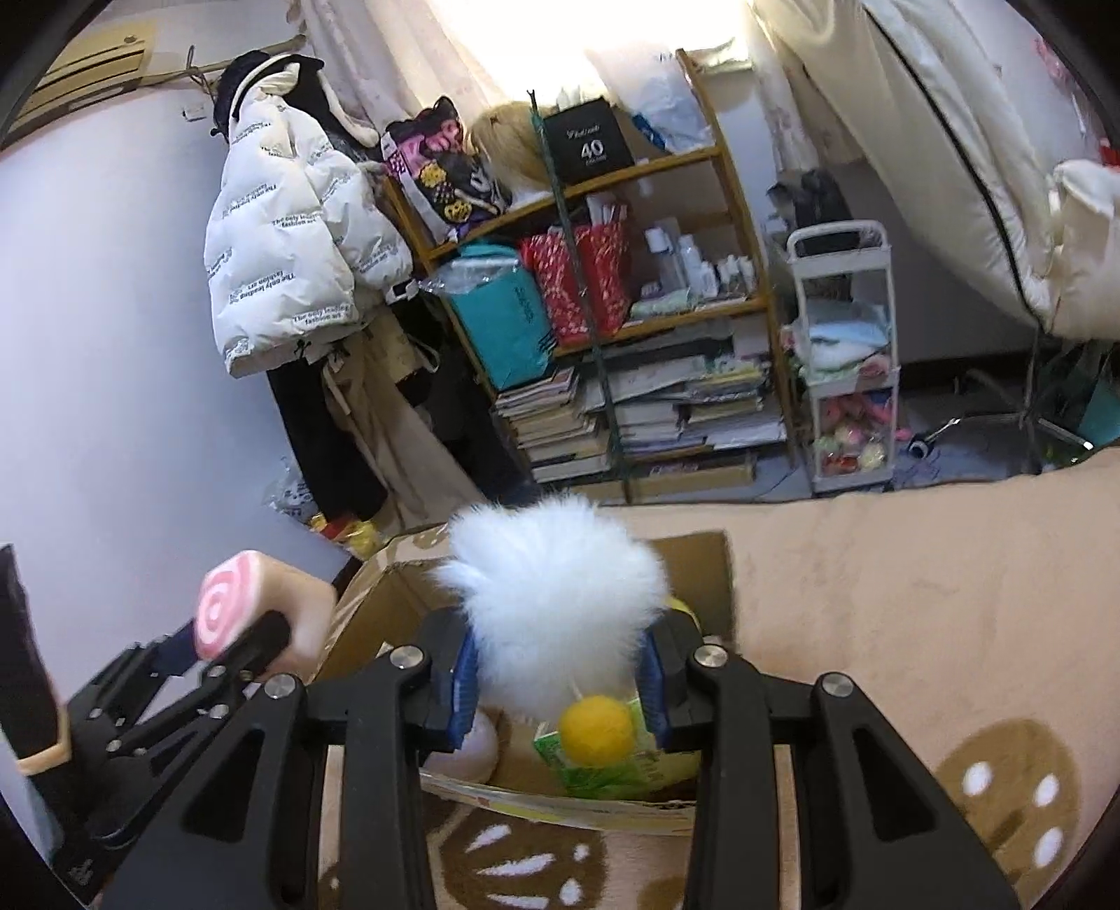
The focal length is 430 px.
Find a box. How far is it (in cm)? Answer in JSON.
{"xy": [390, 595], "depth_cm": 29.7}
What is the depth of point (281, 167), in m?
0.574
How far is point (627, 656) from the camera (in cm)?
9.0
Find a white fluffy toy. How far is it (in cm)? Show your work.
Position in the image: (558, 592)
Edge pixels: (472, 628), (663, 566)
Span in the image = sqrt((663 - 472)^2 + (628 - 566)^2) = 201 px
True span: about 4.7 cm
Distance from the camera = focal length * true span / span in the image = 430 * 4.7 / 201 = 10.1 cm
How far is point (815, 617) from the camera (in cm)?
25.2
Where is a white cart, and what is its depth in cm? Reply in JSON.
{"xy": [853, 446], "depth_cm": 78.8}
